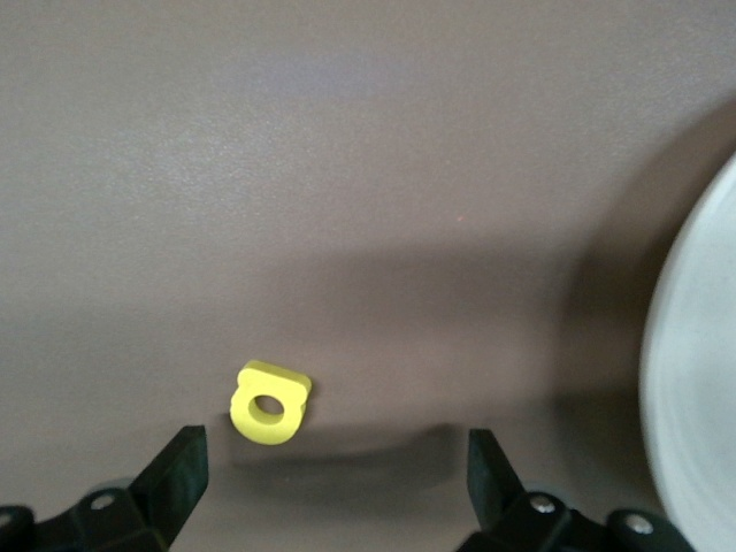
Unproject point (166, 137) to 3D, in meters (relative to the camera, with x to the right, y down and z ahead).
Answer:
(-0.068, -0.046, 0.146)

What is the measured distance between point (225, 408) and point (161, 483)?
0.041 meters

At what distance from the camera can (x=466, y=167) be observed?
143 millimetres

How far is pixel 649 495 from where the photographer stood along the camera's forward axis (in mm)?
154

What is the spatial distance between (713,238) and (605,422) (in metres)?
0.068

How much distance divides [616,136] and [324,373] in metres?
0.123

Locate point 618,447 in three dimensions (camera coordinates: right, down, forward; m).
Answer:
(0.085, 0.059, 0.152)

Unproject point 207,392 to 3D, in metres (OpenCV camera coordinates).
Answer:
(-0.058, 0.041, 0.157)

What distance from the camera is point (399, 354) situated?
0.152 metres

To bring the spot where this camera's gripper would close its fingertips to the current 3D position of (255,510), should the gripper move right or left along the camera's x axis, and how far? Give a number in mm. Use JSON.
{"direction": "left", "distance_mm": 31}

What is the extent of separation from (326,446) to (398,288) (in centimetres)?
6.2

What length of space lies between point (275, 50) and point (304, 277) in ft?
0.242

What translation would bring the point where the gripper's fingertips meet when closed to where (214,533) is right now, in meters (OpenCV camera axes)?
(-0.047, 0.035, 0.000)

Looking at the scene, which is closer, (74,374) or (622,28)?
(622,28)

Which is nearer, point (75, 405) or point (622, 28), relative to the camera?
point (622, 28)

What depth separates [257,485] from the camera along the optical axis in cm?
16.1

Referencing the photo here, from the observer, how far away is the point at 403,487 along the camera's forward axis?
0.158 m

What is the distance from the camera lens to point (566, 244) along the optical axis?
0.144 m

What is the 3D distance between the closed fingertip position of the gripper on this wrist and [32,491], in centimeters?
11.7

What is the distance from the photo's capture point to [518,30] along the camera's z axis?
5.41 inches

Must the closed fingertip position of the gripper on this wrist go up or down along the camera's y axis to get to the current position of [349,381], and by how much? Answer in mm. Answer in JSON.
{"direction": "up", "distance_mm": 24}

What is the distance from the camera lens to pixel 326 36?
140 millimetres

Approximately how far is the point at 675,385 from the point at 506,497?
2.68 inches

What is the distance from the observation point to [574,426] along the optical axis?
0.497ft
